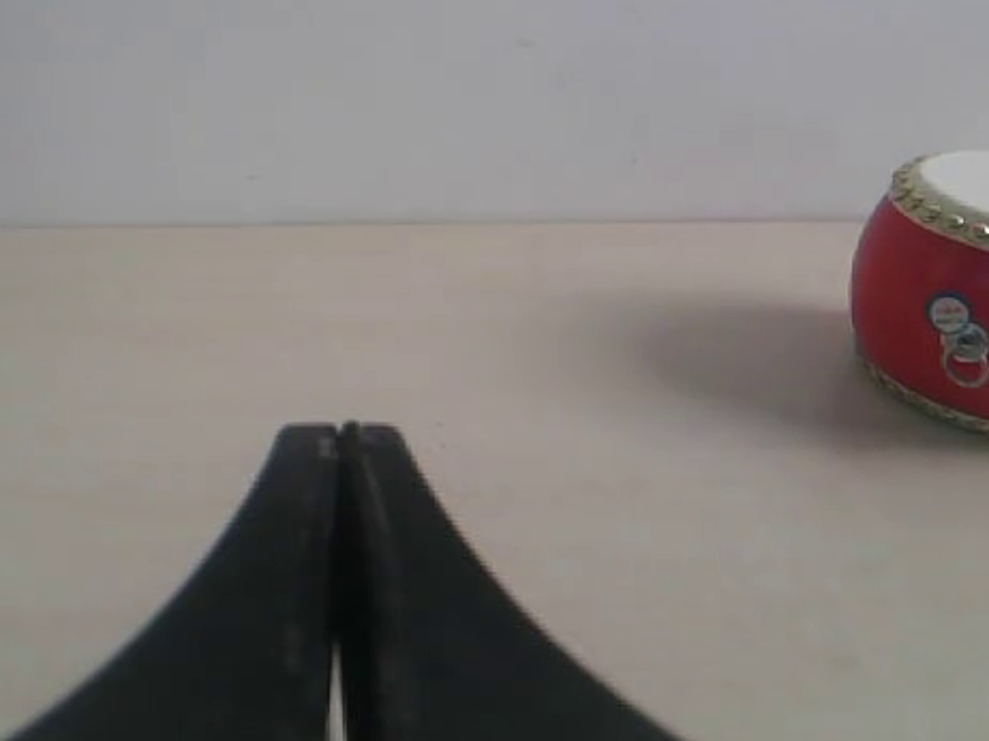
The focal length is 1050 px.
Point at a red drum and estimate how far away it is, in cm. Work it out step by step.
Position in the image: (938, 268)
Endpoints: (938, 155), (938, 416)
Size in the image = 416 - 155 = 261 px
Actual size ≈ 12.8 cm
Distance = focal length × actual size / size in the image = 1050 × 12.8 / 261 = 51.5 cm
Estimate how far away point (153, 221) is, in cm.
70.0
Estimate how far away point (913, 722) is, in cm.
34.7
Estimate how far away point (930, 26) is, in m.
0.67
